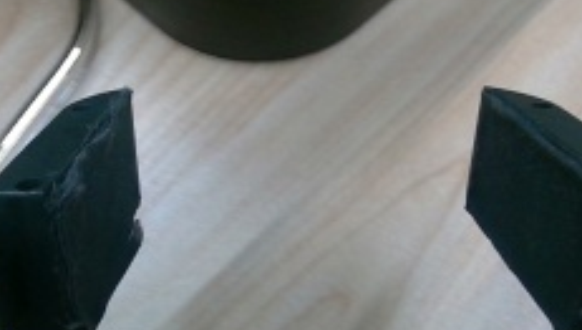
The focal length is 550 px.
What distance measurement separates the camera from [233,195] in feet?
0.442

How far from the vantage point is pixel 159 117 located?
14.3cm

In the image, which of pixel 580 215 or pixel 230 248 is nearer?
pixel 580 215

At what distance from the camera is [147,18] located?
6.20 inches

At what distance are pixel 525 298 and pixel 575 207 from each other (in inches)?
2.29

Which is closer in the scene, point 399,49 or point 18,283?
point 18,283

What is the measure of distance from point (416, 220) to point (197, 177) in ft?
0.179

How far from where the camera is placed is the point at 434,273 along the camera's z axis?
0.128m

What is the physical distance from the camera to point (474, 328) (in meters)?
0.123

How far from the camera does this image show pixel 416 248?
0.130 meters

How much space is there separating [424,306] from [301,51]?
0.240 feet

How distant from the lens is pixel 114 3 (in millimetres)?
159

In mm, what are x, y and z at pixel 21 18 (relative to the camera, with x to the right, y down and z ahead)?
(-80, -43, 156)

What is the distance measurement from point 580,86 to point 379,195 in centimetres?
6.7

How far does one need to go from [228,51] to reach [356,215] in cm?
5.7

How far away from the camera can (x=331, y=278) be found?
12.7 centimetres

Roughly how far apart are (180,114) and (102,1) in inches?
1.89

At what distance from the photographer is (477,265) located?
12.9cm

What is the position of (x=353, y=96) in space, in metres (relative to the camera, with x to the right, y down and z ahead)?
(0.017, -0.019, 0.148)

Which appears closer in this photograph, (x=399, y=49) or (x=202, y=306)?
(x=202, y=306)

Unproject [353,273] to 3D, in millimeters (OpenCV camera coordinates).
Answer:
(14, 25, 127)

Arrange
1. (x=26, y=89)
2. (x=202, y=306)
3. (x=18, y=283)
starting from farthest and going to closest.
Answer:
(x=26, y=89)
(x=202, y=306)
(x=18, y=283)

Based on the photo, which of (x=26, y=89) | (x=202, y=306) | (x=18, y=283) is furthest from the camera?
(x=26, y=89)
